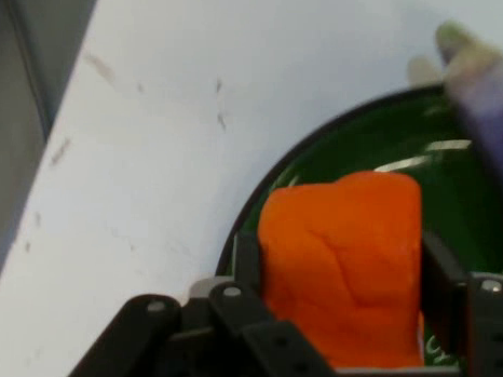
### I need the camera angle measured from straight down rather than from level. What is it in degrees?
18

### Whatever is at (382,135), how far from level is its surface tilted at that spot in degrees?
51

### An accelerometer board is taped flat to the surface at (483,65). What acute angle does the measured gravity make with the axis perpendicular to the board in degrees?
6

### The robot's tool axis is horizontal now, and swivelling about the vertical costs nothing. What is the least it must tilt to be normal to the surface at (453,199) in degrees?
82

